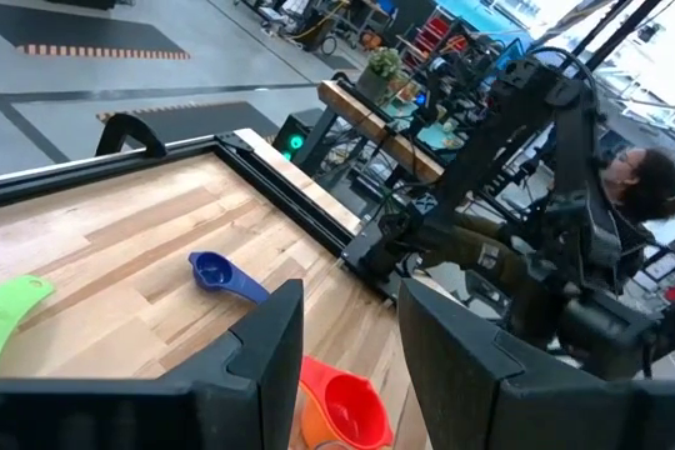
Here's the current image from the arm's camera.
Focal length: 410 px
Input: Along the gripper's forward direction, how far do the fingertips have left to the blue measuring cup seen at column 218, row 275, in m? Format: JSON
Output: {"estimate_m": 0.364}
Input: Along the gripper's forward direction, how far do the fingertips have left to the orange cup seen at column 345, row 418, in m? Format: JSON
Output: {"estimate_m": 0.246}
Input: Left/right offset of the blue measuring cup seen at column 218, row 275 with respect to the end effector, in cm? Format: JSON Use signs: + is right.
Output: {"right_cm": -13.9}
